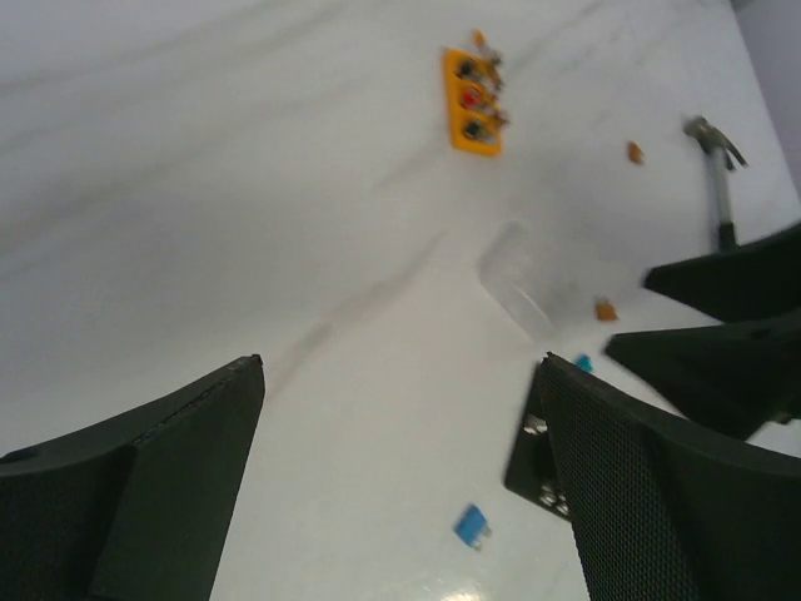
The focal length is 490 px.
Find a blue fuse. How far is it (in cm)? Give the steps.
Pixel: (471, 529)
Opposite edges: (463, 542), (482, 514)
Size in the image = √((482 − 463)² + (542 − 514)²) = 34 px
True size ≈ 1.9 cm
Distance = focal length × true size ÷ size in the image = 490 × 1.9 ÷ 34 = 27.4 cm
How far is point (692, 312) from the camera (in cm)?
43.3
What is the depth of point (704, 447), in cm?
7.8
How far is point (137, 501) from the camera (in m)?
0.08
